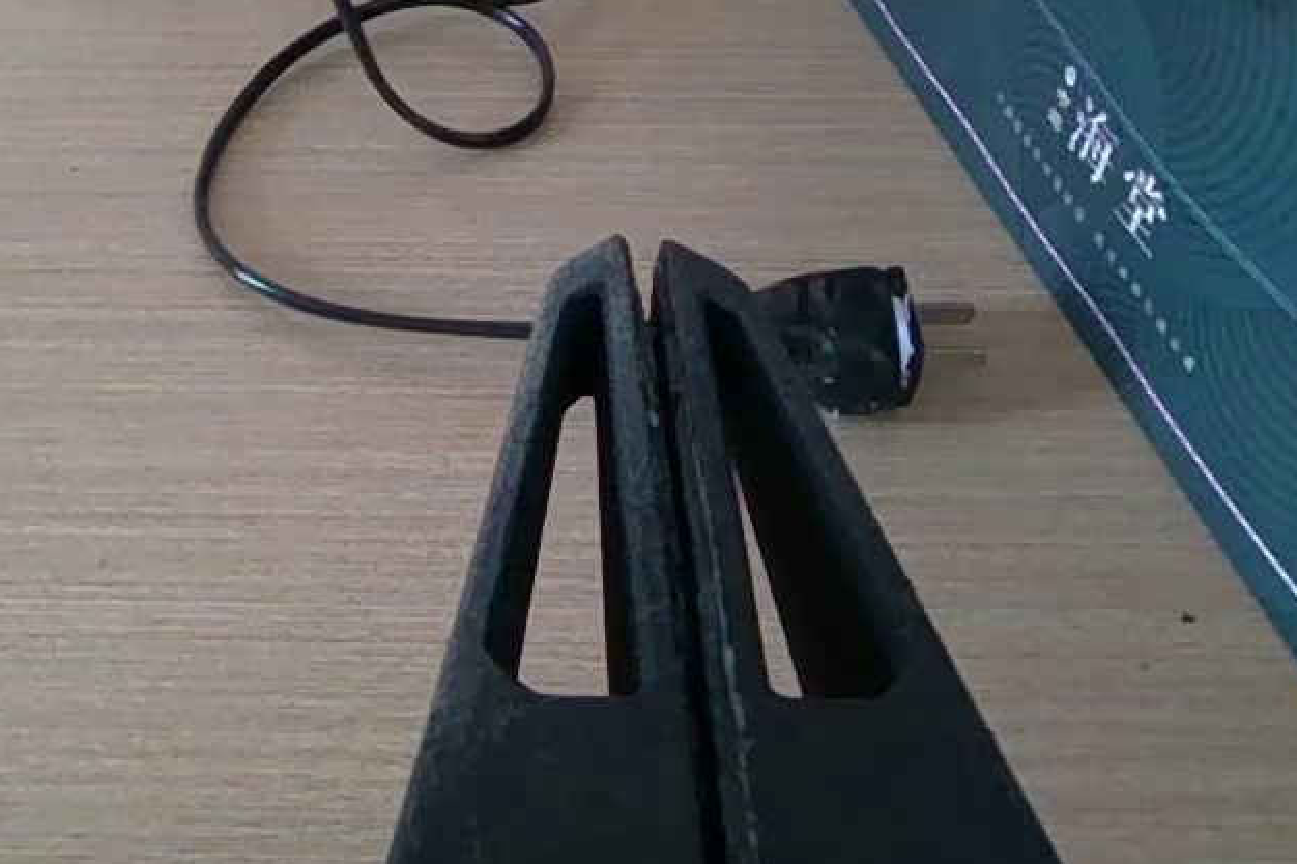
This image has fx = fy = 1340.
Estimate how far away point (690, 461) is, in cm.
10.1
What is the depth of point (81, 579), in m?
0.27
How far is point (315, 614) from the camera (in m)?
0.26
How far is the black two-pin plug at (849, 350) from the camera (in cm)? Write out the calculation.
Physical size: about 3.2 cm
Endpoints: (832, 270), (863, 415)
Size in pixels = sqrt((863 - 832)^2 + (415 - 270)^2) = 148 px
Depth = focal length * physical size / size in pixels = 1340 * 3.2 / 148 = 29.0 cm
